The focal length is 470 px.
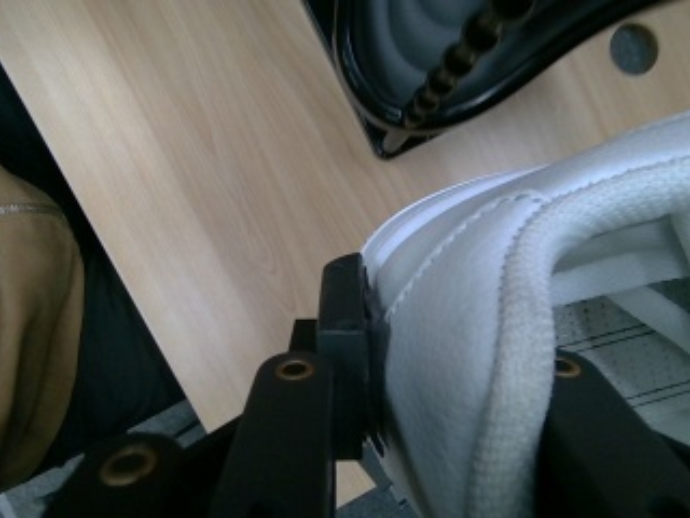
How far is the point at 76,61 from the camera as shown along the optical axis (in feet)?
1.307

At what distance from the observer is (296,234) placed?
0.418 metres

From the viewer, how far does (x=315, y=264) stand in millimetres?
421

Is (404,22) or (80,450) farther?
(80,450)

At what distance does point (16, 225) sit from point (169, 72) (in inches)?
7.60

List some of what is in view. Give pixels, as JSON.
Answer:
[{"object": "white shoe", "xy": [503, 292]}]

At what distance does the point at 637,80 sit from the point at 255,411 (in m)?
0.521

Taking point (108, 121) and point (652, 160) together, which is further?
point (108, 121)

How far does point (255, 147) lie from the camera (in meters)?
0.412

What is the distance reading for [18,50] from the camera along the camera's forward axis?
39.5 cm

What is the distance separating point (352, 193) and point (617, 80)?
28.2cm

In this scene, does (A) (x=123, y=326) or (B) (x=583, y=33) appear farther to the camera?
(A) (x=123, y=326)

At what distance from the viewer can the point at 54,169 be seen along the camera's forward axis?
47.2cm

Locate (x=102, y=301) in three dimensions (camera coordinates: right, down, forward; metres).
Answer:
(-0.244, 0.042, 0.477)

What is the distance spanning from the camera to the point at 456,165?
0.427m

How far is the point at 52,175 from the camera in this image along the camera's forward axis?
1.550 ft

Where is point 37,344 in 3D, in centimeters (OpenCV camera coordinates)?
(-27.8, 7.7, 43.0)

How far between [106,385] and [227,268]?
7.92 inches
